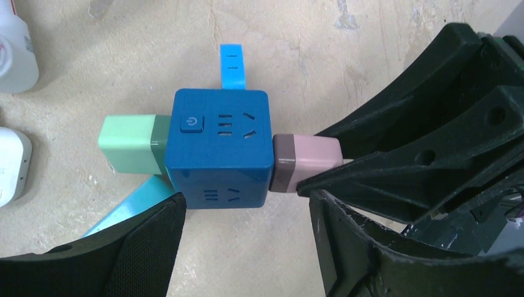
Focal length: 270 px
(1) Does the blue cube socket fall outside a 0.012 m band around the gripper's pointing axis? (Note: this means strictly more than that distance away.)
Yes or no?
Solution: Yes.
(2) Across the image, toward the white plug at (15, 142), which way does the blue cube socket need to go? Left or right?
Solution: Left.
